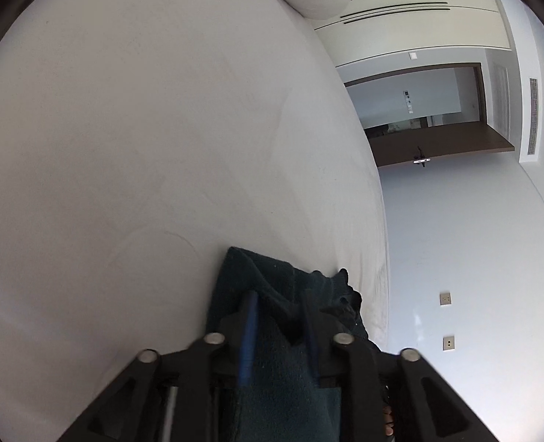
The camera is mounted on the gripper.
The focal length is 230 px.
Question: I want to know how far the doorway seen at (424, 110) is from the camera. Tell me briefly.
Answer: The depth of the doorway seen at (424, 110) is 265.2 centimetres.

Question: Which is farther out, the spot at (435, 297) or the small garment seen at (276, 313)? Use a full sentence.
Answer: Comparing how far the spot at (435, 297) and the small garment seen at (276, 313) are from the camera, the farther is the spot at (435, 297).

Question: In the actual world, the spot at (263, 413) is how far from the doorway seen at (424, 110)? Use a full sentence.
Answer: The distance separating the spot at (263, 413) and the doorway seen at (424, 110) is roughly 397.2 centimetres.

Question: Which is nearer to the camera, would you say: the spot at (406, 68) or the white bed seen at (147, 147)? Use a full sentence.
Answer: Between the white bed seen at (147, 147) and the spot at (406, 68), the nearer to the camera turns out to be the white bed seen at (147, 147).

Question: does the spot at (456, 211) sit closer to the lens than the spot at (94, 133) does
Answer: no

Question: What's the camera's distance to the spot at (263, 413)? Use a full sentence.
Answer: The distance between the lens and the spot at (263, 413) is 10.3 centimetres.

